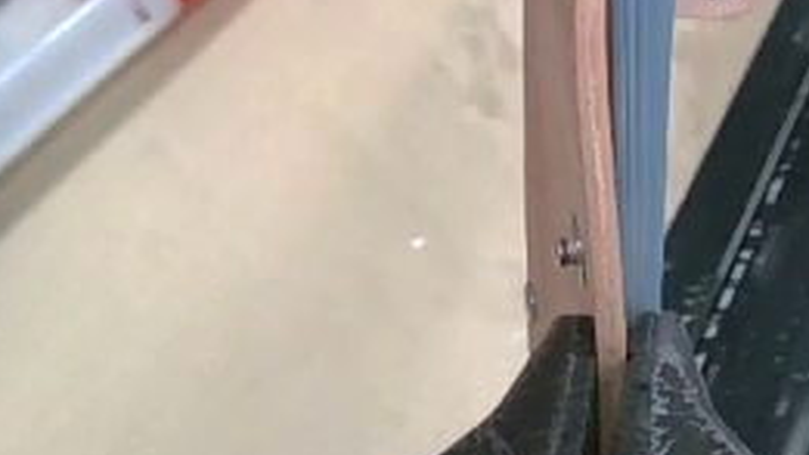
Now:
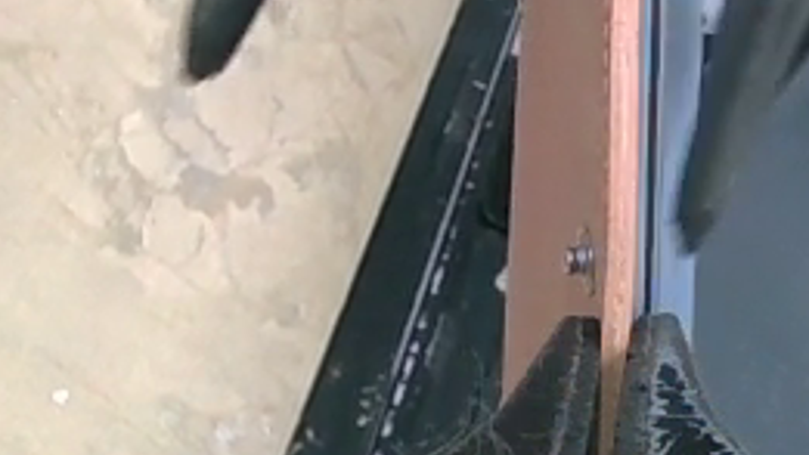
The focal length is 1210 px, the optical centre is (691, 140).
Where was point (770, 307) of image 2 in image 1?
out of view
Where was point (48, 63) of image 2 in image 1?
out of view
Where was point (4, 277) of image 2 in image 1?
[380, 119]
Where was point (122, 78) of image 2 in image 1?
out of view
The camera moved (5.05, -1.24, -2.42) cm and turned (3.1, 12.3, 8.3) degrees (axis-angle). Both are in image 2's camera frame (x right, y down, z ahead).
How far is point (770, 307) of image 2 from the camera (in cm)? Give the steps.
In image 1: out of view, so can't triangulate
Depth by eye ≈ 77.6 cm
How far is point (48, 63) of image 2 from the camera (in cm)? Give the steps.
In image 1: out of view, so can't triangulate
Depth by eye ≈ 57.4 cm
